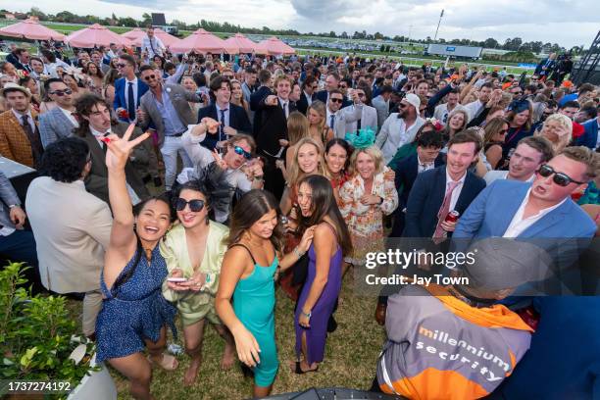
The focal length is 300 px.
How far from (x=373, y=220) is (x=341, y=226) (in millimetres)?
1369

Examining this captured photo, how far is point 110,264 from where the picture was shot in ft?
6.93

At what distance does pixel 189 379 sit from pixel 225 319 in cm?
160

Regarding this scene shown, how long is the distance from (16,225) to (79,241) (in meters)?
1.49

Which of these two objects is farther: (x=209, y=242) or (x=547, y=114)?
(x=547, y=114)

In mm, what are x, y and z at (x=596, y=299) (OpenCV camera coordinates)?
(1575, 528, 1580)

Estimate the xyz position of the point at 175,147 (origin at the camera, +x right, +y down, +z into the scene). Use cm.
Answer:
(-240, -101, 572)

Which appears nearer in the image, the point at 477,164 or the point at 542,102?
the point at 477,164

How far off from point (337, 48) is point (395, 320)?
203ft

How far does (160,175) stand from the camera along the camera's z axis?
712cm

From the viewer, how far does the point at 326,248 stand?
7.93 ft

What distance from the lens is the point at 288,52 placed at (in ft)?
54.6

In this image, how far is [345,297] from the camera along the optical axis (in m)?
4.28

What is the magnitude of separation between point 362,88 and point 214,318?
628 cm

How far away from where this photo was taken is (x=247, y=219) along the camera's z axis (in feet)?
7.36

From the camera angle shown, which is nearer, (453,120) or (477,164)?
(477,164)

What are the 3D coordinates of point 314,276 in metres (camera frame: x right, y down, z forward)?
(0.12, 0.67, 2.61)

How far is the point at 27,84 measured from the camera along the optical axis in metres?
6.71

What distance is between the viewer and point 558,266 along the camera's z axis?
2.25m

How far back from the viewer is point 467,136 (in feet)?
9.66

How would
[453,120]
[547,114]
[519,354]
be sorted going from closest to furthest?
[519,354] → [453,120] → [547,114]

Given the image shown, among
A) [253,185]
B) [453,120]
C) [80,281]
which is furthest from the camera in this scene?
[453,120]

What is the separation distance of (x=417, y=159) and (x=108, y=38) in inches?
649
